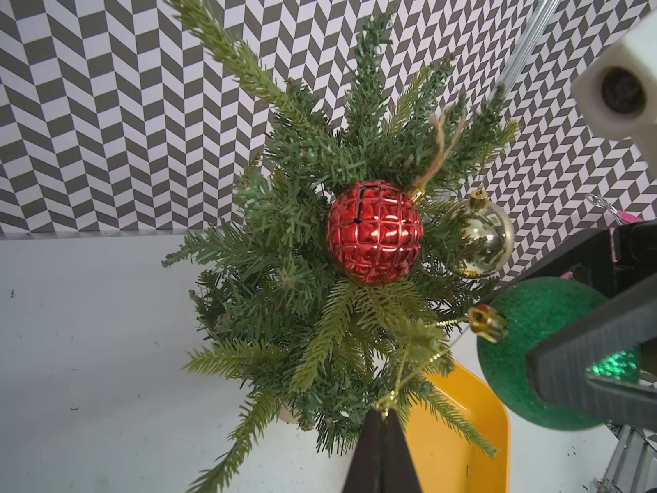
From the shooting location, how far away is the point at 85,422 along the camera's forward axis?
0.316 metres

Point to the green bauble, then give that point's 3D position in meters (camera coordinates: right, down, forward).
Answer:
[534, 325], at (0.073, 0.026, 0.090)

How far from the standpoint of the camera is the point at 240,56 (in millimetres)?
142

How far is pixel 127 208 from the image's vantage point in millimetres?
508

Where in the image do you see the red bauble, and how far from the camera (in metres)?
(375,233), 0.144 metres

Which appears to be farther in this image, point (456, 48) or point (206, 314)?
point (456, 48)

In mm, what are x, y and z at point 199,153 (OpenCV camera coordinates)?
(-214, -147, 499)

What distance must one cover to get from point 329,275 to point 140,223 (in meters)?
0.493

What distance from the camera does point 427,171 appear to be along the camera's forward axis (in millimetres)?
155

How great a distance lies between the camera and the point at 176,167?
19.60 inches

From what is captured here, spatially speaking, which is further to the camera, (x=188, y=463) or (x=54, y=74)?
(x=54, y=74)

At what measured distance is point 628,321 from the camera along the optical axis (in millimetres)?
68

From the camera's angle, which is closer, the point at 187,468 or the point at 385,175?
the point at 385,175

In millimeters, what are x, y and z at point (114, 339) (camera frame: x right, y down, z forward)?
(-272, 113, 383)

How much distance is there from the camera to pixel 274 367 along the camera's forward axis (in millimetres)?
180

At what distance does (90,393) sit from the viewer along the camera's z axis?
335 millimetres

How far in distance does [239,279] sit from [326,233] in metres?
0.076

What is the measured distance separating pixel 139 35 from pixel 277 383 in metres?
0.435

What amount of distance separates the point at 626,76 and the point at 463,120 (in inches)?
2.54
